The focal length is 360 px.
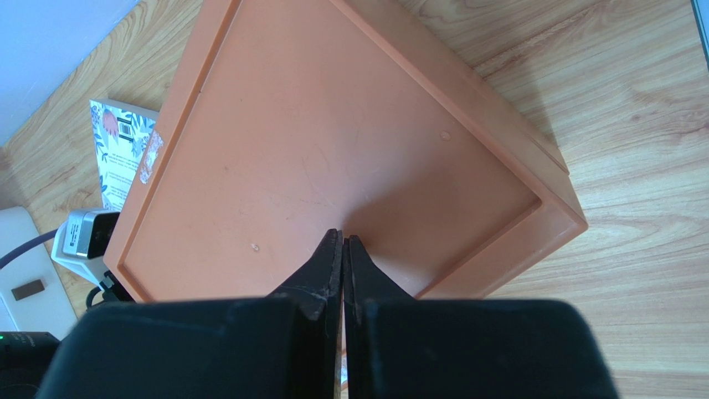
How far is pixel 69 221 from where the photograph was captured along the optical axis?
0.314 m

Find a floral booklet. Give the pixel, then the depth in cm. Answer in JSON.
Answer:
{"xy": [116, 146], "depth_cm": 40.9}

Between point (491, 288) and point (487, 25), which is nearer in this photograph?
point (491, 288)

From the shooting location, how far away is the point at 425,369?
1.20 inches

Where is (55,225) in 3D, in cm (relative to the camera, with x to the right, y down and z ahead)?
(-48.6, 4.5, 58.2)

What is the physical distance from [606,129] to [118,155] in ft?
1.541

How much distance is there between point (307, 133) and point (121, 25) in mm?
365

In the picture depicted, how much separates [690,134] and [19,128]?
787mm

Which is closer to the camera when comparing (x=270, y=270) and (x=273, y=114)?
(x=273, y=114)

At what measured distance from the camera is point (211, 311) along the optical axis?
0.034 meters

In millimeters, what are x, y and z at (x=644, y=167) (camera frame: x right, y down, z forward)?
(180, -19, 216)

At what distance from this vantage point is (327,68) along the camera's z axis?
5.32 inches

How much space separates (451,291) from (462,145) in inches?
2.15

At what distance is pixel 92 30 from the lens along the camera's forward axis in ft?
1.259

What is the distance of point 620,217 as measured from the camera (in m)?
0.229

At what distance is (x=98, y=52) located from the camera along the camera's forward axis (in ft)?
1.354

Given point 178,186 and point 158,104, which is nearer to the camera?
point 178,186

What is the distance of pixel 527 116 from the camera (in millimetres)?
236
